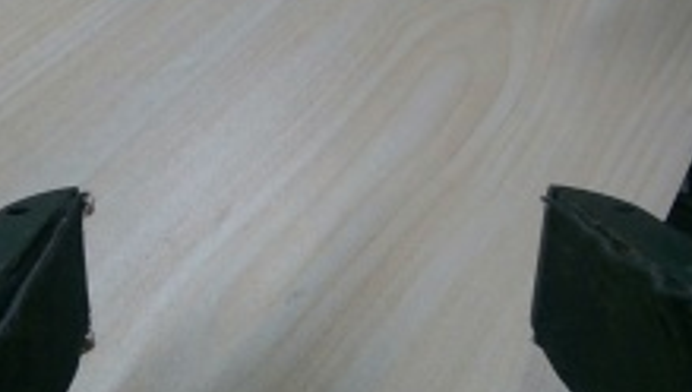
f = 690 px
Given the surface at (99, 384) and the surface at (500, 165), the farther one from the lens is the surface at (500, 165).
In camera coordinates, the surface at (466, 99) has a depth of 17.5 cm.
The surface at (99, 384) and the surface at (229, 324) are 2.6 cm apart.
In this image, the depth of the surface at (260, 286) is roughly 13.5 cm.
